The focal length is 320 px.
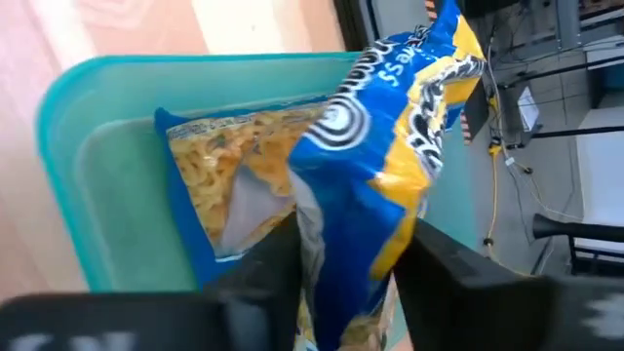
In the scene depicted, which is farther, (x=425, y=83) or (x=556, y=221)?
(x=556, y=221)

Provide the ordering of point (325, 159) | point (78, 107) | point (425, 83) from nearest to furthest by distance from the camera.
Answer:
point (325, 159), point (425, 83), point (78, 107)

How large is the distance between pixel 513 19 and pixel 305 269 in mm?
2892

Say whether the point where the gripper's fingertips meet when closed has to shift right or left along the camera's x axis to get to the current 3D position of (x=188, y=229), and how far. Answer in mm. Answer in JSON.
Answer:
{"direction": "left", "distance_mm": 63}

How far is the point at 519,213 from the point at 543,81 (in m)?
1.095

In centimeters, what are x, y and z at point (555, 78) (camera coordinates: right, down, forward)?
(214.3, -85.6, 275.8)

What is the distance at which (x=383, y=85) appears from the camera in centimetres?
7.9

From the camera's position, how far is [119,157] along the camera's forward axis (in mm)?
129

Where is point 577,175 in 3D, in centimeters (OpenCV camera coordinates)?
(277.3, 0.3, 326.7)

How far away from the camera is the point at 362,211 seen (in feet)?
0.212

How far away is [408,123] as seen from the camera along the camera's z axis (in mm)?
74

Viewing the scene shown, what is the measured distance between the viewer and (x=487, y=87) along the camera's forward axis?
87.70 inches

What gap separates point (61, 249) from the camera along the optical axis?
0.117 m

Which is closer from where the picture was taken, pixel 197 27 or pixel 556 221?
pixel 197 27

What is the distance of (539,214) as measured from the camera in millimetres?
2765

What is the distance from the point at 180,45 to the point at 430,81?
0.116 m

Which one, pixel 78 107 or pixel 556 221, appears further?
pixel 556 221

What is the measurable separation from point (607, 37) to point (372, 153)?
2.658 metres

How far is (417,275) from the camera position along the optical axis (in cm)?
7.8

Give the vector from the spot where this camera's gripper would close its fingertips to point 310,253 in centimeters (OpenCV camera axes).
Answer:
(-1.1, 0.0, -3.4)

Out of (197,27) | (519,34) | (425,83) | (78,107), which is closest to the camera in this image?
(425,83)

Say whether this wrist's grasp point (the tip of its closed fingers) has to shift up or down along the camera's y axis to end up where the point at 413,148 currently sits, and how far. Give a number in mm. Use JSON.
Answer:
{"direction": "up", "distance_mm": 25}

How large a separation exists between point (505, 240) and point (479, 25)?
153.7 centimetres

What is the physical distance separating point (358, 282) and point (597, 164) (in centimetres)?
417.5

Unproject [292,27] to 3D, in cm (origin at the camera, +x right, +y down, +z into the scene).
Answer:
(-1.2, -8.8, 18.8)

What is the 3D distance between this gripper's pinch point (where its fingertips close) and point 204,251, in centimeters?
6.3

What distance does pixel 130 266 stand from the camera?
0.130 metres
